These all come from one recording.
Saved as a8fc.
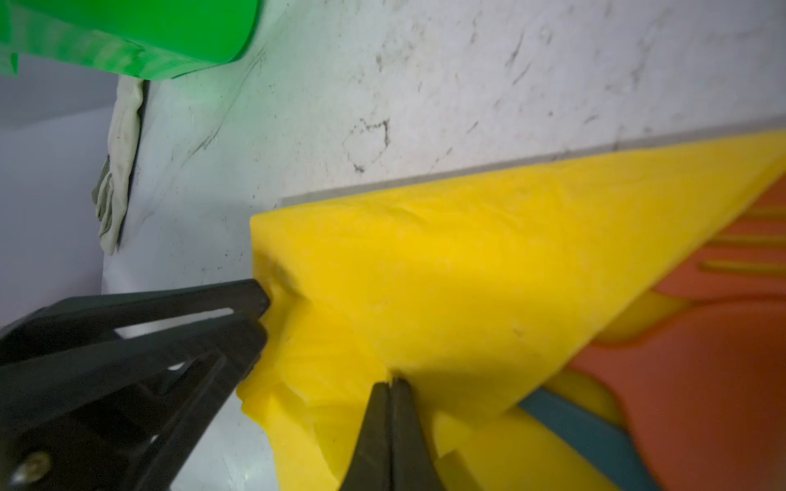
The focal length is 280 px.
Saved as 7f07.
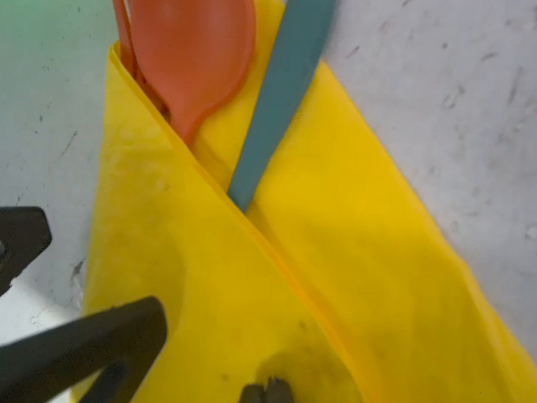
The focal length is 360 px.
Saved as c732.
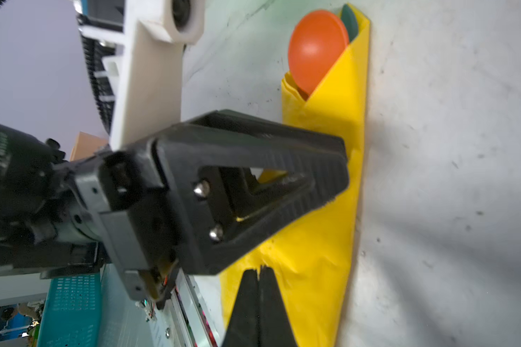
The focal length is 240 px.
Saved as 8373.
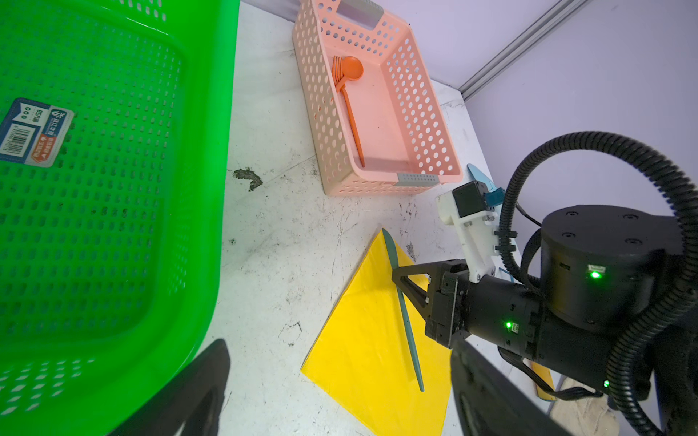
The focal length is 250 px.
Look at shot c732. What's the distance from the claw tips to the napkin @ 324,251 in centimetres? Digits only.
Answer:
4.5
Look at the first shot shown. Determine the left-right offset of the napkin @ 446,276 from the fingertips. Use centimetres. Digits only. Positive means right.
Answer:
1.9
